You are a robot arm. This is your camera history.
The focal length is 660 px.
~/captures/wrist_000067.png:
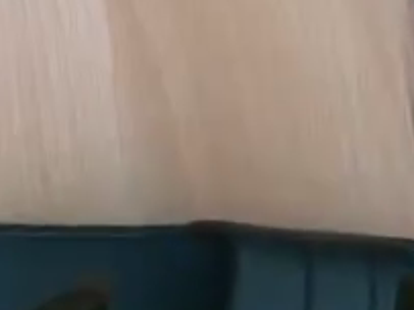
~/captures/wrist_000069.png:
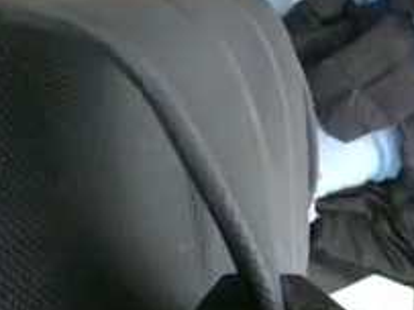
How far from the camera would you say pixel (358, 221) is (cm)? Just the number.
78.0
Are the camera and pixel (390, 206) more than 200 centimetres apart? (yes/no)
No.
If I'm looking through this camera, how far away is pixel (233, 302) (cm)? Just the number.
9.0
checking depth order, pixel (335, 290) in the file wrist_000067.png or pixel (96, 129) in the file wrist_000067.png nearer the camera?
pixel (335, 290) in the file wrist_000067.png
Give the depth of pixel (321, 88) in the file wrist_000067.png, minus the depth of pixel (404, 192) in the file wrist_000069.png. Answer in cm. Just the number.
-55.7
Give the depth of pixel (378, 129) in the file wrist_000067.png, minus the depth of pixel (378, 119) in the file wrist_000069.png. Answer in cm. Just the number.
-43.3
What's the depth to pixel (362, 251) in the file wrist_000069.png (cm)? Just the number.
78.7
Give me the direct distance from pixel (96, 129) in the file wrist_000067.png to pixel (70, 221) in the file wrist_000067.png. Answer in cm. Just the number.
3.3
